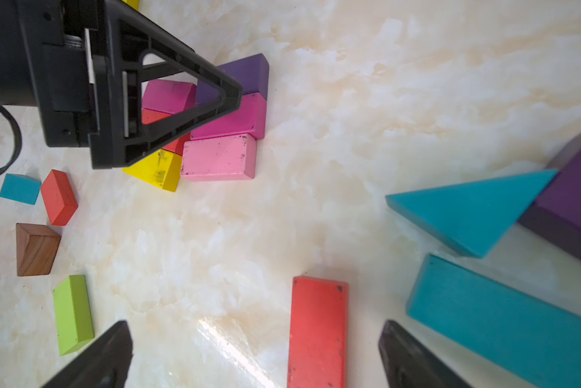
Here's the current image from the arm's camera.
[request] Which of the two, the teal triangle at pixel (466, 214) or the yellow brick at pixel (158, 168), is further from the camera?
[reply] yellow brick
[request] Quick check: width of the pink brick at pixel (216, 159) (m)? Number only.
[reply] 0.030
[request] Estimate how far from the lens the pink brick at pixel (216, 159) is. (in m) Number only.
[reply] 0.191
